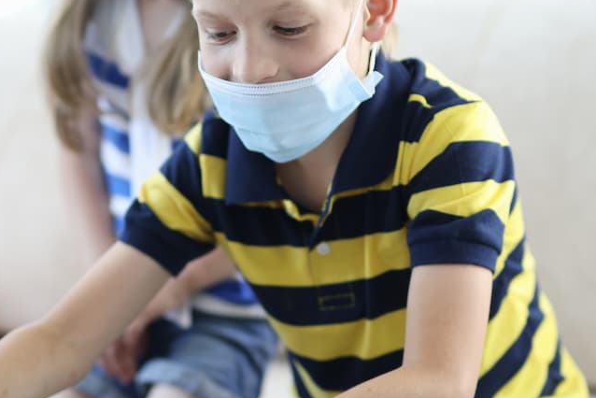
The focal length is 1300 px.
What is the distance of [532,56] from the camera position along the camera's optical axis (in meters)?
1.76

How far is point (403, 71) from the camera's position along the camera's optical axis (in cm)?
118

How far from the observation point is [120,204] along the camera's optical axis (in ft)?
5.21

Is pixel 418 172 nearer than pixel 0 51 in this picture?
Yes

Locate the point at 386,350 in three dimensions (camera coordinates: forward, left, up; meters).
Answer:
(1.15, -0.08, -0.13)

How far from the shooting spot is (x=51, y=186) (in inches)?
79.1

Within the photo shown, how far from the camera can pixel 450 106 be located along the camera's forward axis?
1.13 metres

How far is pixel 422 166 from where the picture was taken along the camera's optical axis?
43.4 inches

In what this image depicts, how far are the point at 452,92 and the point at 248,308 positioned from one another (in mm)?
468

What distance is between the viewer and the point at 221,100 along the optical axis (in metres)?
1.07

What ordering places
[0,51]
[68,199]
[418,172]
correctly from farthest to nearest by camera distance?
[0,51], [68,199], [418,172]

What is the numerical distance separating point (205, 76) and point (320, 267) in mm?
207

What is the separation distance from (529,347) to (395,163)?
0.22 m

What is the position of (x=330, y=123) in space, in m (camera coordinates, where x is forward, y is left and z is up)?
(1.08, -0.03, 0.06)

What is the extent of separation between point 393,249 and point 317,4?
8.9 inches

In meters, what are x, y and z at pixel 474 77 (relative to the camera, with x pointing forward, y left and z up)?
(1.77, -0.24, 0.17)

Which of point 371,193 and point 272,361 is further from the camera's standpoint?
point 272,361

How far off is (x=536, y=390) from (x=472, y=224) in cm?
24

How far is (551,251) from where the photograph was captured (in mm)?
1700

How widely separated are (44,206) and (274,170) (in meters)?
0.91

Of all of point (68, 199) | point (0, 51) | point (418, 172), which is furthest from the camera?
point (0, 51)

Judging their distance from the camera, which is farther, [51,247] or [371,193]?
[51,247]

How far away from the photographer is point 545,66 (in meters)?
1.74
